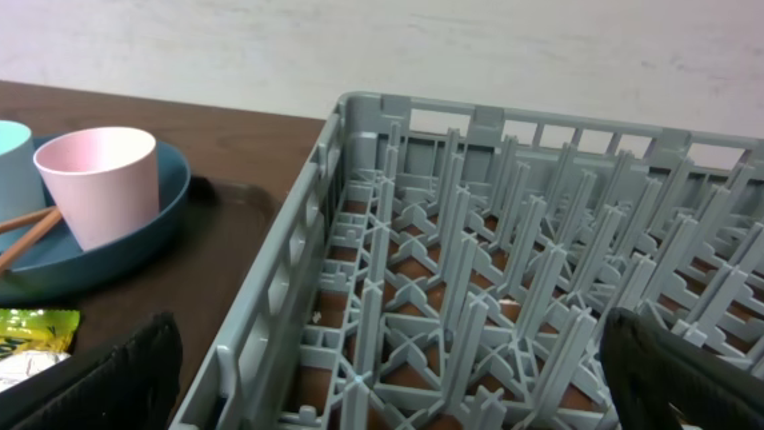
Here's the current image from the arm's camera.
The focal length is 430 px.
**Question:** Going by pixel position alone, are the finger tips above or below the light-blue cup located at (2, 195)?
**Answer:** Below.

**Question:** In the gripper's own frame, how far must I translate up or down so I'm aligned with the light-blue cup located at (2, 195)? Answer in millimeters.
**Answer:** 58 mm down.

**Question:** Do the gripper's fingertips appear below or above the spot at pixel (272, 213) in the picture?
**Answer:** Below.

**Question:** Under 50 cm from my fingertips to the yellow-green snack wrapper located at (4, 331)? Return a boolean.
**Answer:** True

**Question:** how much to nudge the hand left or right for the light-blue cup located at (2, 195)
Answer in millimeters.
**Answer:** 265 mm left.

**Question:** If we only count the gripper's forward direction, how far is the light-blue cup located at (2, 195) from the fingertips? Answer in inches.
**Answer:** ~8 in.

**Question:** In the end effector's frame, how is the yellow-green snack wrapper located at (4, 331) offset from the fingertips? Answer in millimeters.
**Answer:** 227 mm left, 114 mm down and 124 mm forward.

